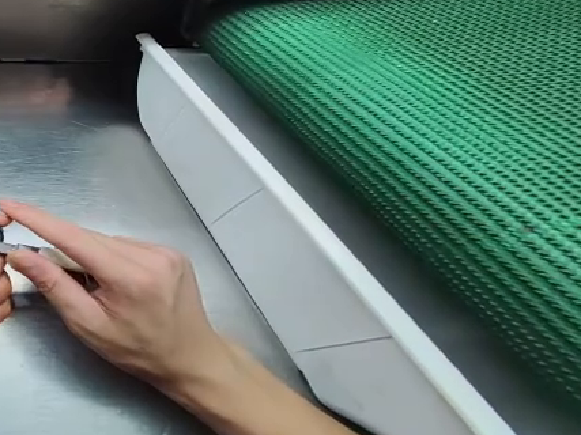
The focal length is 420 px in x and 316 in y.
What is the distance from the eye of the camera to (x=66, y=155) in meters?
0.424

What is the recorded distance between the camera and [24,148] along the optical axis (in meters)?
0.398

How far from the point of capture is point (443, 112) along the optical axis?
363mm

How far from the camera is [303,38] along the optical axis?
0.392 m

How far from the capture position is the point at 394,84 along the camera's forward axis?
371 millimetres

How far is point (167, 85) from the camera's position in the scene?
43.0cm

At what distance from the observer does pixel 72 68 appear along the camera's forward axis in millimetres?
520

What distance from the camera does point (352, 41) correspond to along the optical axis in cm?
39.6

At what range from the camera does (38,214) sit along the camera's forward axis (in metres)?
0.257
